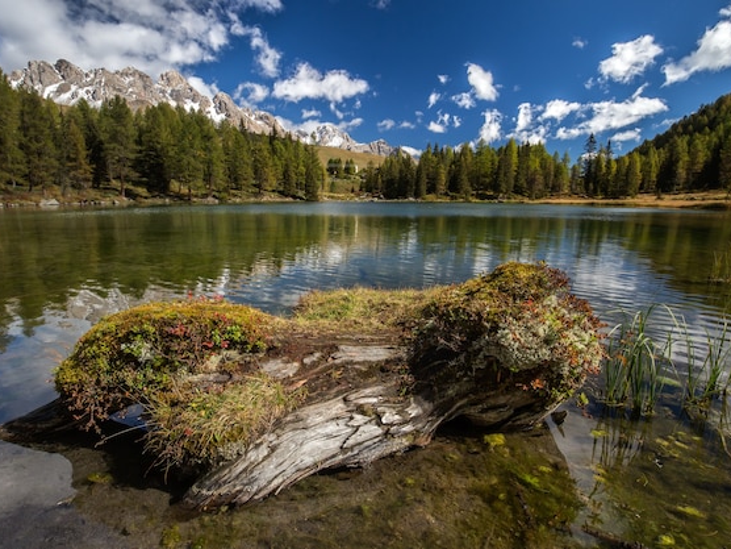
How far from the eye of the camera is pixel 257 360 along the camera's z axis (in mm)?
7058

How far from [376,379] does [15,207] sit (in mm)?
92323

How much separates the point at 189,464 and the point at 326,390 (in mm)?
2314

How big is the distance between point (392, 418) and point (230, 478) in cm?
266

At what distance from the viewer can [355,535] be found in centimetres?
502

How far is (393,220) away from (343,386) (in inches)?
2293

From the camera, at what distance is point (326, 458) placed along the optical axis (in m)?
5.97

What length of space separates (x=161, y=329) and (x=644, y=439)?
29.5ft

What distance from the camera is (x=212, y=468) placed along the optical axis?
214 inches

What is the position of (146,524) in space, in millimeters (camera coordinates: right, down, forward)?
(-2854, 3252, 4988)

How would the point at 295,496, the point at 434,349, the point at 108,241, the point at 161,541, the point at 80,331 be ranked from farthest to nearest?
the point at 108,241, the point at 80,331, the point at 434,349, the point at 295,496, the point at 161,541

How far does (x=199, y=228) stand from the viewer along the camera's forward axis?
45622 millimetres

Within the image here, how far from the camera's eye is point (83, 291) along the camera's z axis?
56.6ft

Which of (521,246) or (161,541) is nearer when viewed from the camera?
(161,541)

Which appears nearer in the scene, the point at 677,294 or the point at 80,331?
the point at 80,331

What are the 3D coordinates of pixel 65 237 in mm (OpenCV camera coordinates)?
(-26918, -3291, 34026)

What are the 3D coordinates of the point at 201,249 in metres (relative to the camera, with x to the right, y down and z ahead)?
(-13.16, -2.00, 30.89)

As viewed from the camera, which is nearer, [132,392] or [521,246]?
[132,392]

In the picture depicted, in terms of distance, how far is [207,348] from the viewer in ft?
22.5

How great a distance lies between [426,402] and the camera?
22.8 feet

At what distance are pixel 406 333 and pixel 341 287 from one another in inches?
430

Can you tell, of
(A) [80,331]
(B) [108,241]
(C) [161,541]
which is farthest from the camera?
(B) [108,241]

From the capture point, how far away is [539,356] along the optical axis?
6.22 meters
